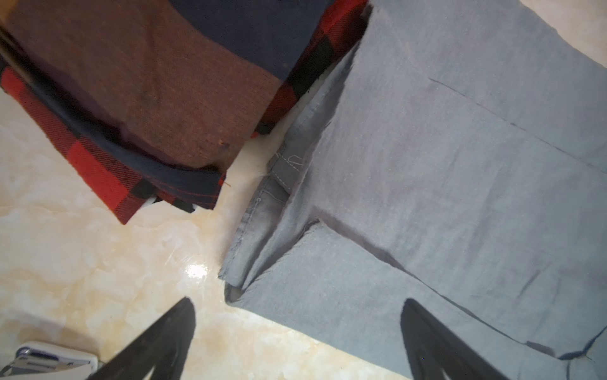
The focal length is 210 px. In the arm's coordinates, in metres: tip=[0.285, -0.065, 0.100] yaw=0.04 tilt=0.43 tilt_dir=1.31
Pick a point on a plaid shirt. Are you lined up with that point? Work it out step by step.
Plaid shirt: pixel (96, 167)
Where the gripper would land: (280, 251)
Gap right in the picture ≈ -0.112 m
Gap up in the picture ≈ 0.062 m
Picture right, in the arm's axes = (cos(yaw), sin(yaw)) = (cos(0.04), sin(0.04)) = (0.999, 0.040)
Picture up, in the arm's axes = (-sin(yaw), cos(yaw)) = (-0.040, 0.999)
Move = gap right × picture right + gap up × picture up = -0.112 × (0.999, 0.040) + 0.062 × (-0.040, 0.999) = (-0.114, 0.057) m
New position = tip + move = (0.285, -0.065) + (-0.114, 0.057) = (0.171, -0.008) m
Distance to move = √((-0.114)² + 0.057²) = 0.127 m
Lined up (within 0.02 m)? 0.127 ≥ 0.02, so no
